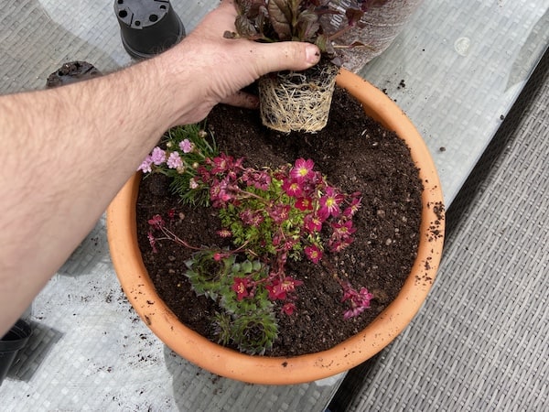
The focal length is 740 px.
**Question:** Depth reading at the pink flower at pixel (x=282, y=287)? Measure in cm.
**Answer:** about 86 centimetres

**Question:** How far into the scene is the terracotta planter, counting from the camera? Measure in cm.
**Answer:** about 89 centimetres

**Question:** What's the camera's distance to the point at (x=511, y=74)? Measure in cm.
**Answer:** about 112 centimetres

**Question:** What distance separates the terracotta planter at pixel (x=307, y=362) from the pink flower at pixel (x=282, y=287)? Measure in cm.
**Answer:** about 10 centimetres

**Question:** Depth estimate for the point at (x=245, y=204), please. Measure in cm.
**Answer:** about 92 centimetres

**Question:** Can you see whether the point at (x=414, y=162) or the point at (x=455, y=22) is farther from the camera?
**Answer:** the point at (x=455, y=22)

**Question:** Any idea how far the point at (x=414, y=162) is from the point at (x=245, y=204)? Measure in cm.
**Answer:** about 23 centimetres

